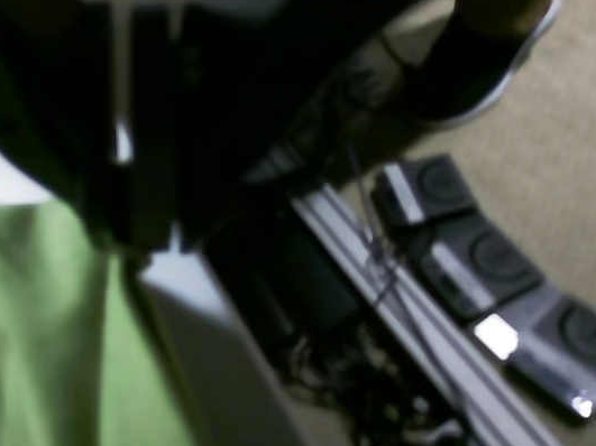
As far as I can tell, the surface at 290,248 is 920 mm from the camera.
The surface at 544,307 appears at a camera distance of 848 mm.
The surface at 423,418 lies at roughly 811 mm from the camera.
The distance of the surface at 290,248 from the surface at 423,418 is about 263 mm.
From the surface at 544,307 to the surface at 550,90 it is 319 mm.
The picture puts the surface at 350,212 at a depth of 943 mm.
